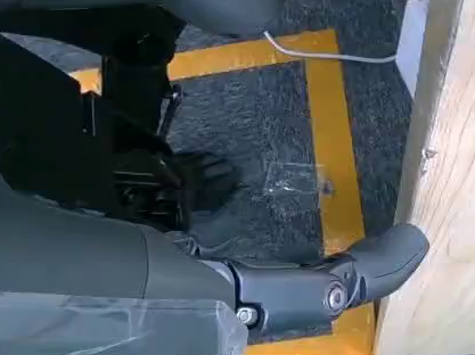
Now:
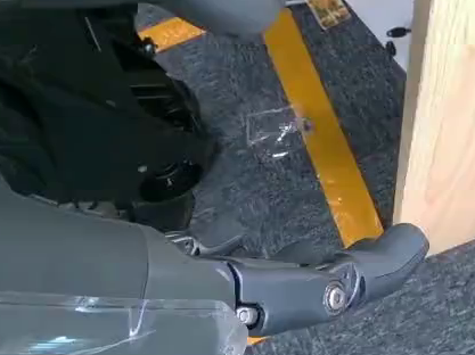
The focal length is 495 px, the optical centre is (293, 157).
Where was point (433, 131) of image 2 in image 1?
[413, 298]
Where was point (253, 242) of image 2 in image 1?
hidden
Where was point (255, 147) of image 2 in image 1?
[270, 197]
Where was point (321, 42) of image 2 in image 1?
[364, 105]
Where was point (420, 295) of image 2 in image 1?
out of view
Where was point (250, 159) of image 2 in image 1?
[261, 208]
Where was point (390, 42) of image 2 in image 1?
hidden
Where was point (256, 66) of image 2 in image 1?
[293, 114]
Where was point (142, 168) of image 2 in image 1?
hidden
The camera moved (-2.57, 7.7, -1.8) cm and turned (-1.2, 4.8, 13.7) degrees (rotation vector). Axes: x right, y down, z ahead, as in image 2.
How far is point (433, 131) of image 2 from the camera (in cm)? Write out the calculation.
Match in image 1: (413, 298)
Lens distortion: small
Without the rotation = (413, 298) rotated by (1.2, -4.8, -13.7) degrees = (398, 258)
Parallax in y = 258 - 131 = 127 px
Pixels from centre = 258 - 157 = 101 px
Depth = (focal length * move down - pixels from centre * move ahead) / parallax = (495 * 7.7 - 101 * (-1.8)) / 127 = (3811.5 - (-181.8)) / 127 = 3993.3 / 127 = 31.4 cm
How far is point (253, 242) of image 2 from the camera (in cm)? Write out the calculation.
Match in image 1: hidden, so can't triangulate
Depth ~ 71.1 cm
